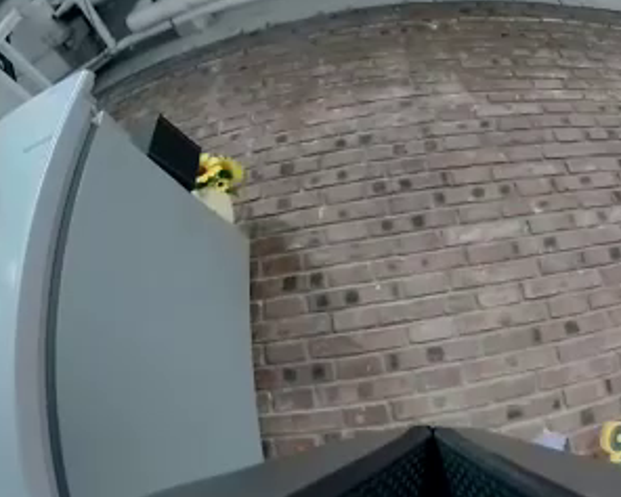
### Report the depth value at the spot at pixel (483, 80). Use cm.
91.0

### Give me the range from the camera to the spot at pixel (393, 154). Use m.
0.907

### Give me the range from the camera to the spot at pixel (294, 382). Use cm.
78.7

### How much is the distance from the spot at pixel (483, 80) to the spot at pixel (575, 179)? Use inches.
18.8

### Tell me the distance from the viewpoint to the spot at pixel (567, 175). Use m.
0.711

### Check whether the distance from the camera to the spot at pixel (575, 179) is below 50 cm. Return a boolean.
False

